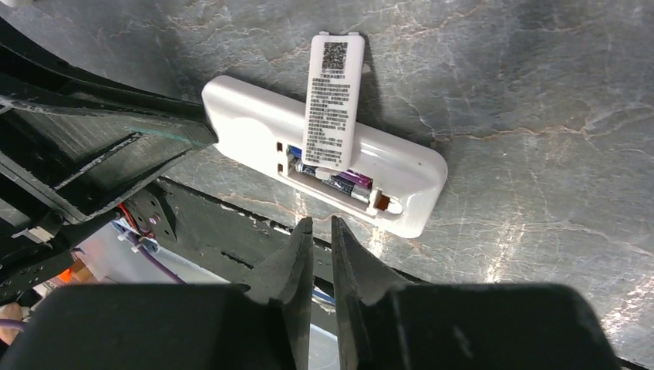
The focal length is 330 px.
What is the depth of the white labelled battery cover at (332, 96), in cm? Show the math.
Real span ≈ 5.4 cm
Edges: (325, 167), (339, 35)
Span in pixels = √((339 − 325)² + (167 − 35)²) = 133 px
Distance = focal length × real span ÷ span in pixels = 330 × 5.4 ÷ 133 = 13.4 cm
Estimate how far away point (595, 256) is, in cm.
14.2
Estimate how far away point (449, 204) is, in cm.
16.2
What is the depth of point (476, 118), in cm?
13.1
